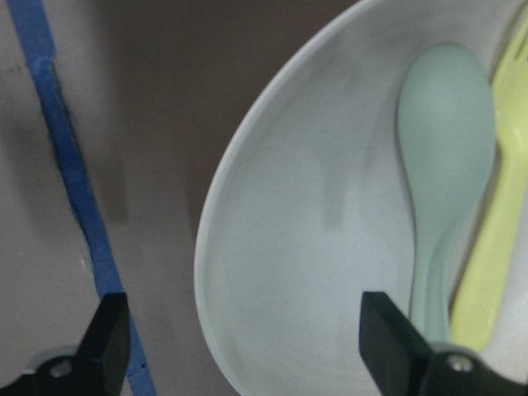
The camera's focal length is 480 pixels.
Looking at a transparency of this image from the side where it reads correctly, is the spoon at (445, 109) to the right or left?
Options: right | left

right

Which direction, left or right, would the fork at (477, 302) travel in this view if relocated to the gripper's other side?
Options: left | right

left

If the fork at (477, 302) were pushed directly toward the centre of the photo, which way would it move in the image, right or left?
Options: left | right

left

